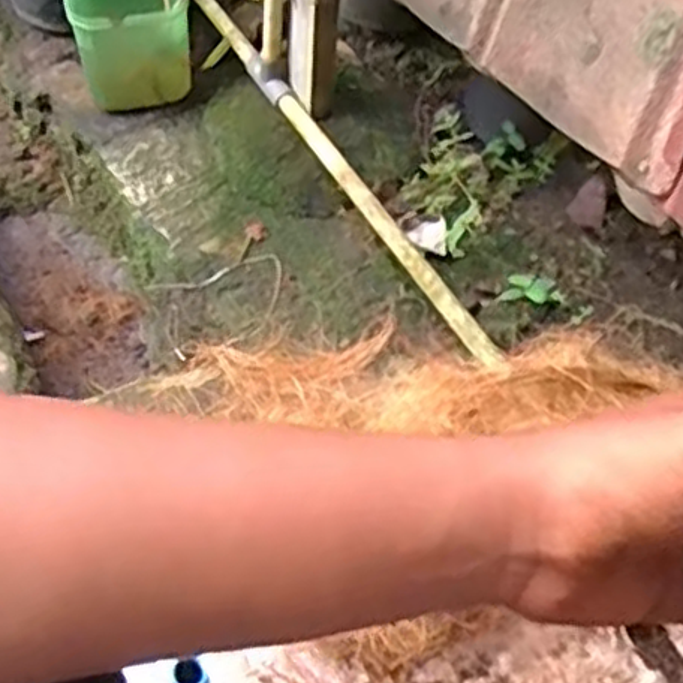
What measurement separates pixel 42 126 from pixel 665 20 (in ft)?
2.749

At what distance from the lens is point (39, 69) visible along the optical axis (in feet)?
3.924

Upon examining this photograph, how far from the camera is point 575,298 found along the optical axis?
100.1 cm

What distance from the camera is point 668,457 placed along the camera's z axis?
29.4cm

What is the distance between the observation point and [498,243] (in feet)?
3.419

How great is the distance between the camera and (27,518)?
0.856 feet

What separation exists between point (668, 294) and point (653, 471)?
0.792m

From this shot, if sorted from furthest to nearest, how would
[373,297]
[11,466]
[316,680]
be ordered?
[373,297], [316,680], [11,466]

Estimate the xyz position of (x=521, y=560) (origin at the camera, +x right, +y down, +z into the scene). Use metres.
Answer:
(0.057, 0.069, 0.310)

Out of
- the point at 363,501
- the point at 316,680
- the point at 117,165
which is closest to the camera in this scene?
the point at 363,501

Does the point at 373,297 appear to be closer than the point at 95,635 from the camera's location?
No

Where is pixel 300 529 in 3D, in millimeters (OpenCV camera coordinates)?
(-13, 56, 287)

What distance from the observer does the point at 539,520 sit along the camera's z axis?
0.997ft

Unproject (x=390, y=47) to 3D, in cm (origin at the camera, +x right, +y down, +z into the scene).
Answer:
(6.4, -38.4, 120.3)

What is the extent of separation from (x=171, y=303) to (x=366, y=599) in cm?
73.8

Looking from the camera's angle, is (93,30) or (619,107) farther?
(93,30)

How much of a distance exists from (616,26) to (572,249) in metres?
0.347

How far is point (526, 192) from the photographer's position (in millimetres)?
1086

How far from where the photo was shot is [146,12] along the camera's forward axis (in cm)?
105.2

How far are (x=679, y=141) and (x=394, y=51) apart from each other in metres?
0.569

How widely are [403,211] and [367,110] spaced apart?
0.148 m

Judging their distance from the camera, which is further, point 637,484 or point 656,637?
point 656,637

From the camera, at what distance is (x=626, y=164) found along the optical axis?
765 millimetres
